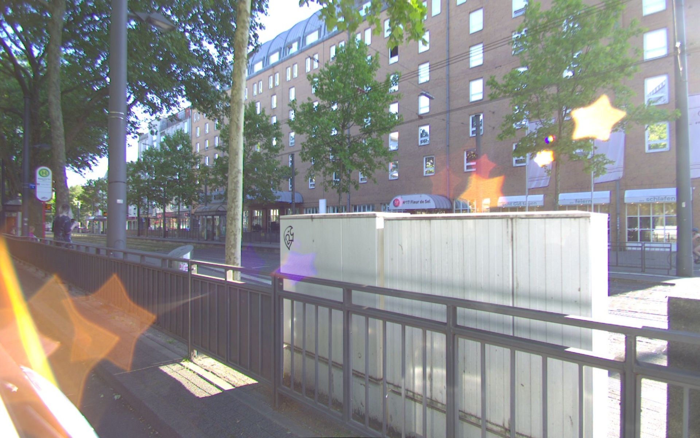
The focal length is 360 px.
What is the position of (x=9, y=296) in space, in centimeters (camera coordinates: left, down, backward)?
(722, 165, -784)

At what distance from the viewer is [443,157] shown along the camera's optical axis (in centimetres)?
3134

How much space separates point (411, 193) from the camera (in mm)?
33474

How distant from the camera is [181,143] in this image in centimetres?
4022

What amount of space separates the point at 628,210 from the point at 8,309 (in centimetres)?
2908

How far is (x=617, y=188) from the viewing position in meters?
22.9

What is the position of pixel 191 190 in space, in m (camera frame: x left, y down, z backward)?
(15.72, -2.73, -37.41)

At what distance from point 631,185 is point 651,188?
960 mm

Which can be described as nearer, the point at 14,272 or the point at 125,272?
the point at 125,272

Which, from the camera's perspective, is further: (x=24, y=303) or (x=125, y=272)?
(x=24, y=303)

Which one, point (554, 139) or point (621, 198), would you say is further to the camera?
point (621, 198)

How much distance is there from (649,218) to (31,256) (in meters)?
33.7

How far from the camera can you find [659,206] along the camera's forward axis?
21.9 meters

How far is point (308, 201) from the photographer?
4341 centimetres

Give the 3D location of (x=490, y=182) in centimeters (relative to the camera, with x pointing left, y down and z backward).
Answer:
(-1144, -268, -2853)

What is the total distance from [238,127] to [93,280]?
421 cm

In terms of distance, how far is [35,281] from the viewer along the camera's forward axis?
8981mm

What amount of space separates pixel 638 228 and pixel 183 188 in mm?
39661

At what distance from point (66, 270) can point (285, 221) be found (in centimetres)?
687

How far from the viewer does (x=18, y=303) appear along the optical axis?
7181 mm

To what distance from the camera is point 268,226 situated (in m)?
49.5

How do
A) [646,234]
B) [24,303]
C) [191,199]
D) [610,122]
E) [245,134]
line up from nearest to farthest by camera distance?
[245,134] → [24,303] → [610,122] → [646,234] → [191,199]

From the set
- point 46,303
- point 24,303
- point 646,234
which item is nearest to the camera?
point 46,303
